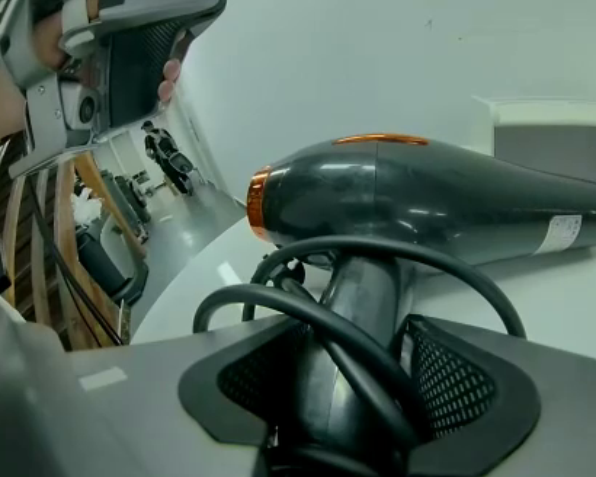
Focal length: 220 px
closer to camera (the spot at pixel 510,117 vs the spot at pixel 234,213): The spot at pixel 510,117
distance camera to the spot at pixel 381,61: 0.356 meters
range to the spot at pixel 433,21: 0.220 meters
